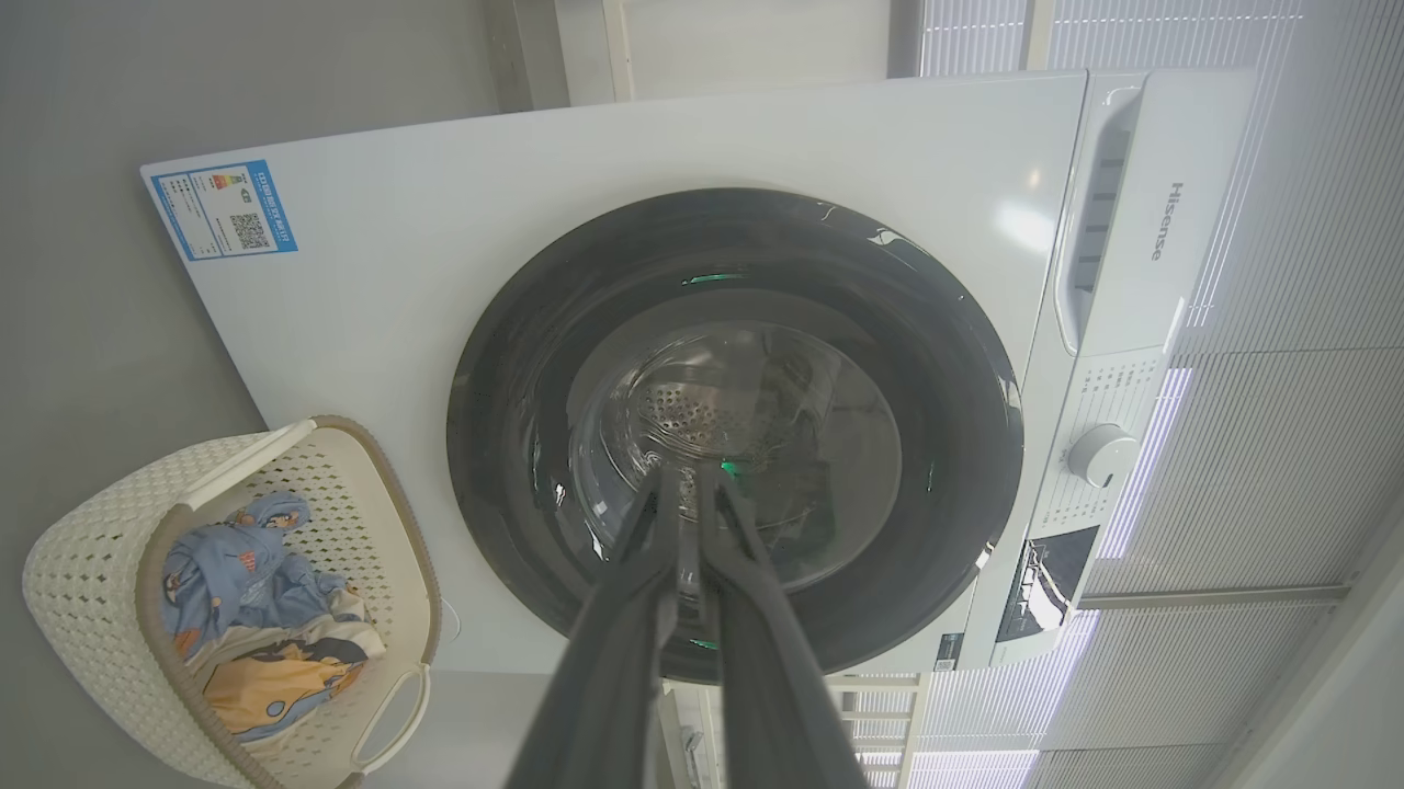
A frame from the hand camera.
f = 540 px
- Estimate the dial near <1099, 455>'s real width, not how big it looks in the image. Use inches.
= 2.0
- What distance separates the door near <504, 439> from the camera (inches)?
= 17.1
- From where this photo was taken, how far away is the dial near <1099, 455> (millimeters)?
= 430
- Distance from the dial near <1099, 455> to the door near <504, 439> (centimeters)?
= 48.2
